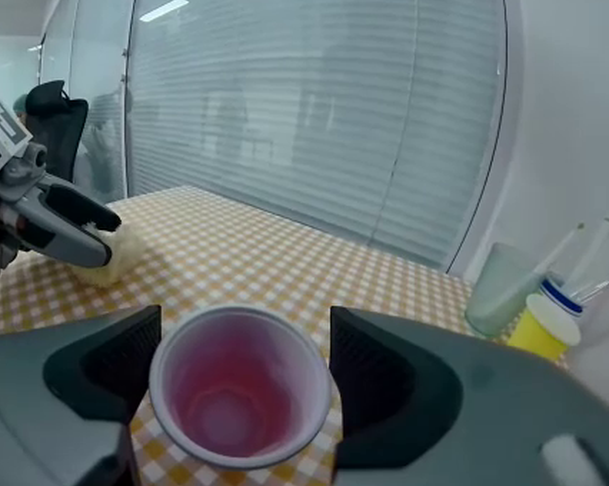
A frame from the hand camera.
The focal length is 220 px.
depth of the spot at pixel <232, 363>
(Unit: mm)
~88 millimetres
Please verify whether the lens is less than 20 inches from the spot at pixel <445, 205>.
yes
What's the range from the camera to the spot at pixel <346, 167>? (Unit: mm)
~409 millimetres
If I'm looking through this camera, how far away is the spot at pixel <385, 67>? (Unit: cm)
~30.8 centimetres
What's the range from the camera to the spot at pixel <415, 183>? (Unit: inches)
~14.9 inches
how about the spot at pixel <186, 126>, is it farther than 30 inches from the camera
no
